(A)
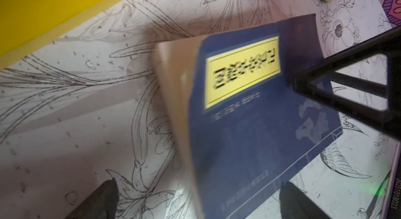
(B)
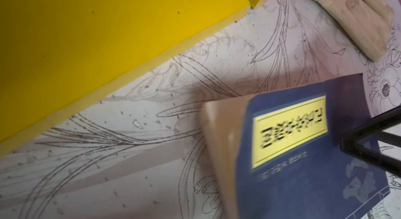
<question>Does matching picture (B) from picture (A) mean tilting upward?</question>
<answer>yes</answer>
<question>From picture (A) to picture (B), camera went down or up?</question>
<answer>up</answer>
